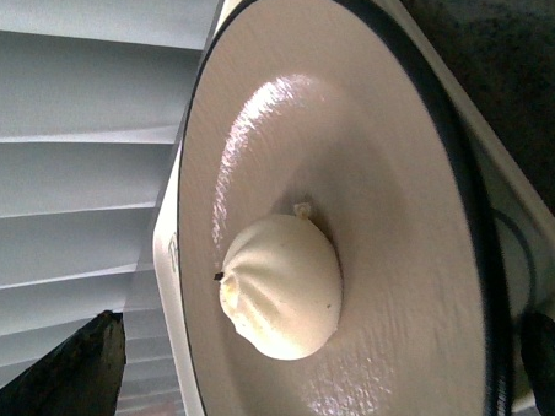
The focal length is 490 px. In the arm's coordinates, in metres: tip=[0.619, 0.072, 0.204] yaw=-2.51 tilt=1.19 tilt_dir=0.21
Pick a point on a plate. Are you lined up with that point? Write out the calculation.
Plate: at (321, 108)
Spot straight below the gripper: (539, 291)
Gap right in the picture: about -0.073 m
Gap up in the picture: about 0.051 m
Picture right, in the arm's axes = (cos(yaw), sin(yaw)) = (cos(-2.51), sin(-2.51)) = (-0.807, -0.590)
Picture up, in the arm's axes = (-sin(yaw), cos(yaw)) = (0.590, -0.807)
Move = gap right * picture right + gap up * picture up = -0.073 * (-0.807, -0.590) + 0.051 * (0.590, -0.807) = (0.089, 0.002) m
Target = tip + move = (0.619, 0.072) + (0.089, 0.002) = (0.708, 0.074) m
Length of the move = sqrt(0.089^2 + 0.002^2) = 0.089 m
Lined up (within 0.02 m)? 0.089 >= 0.02, so no
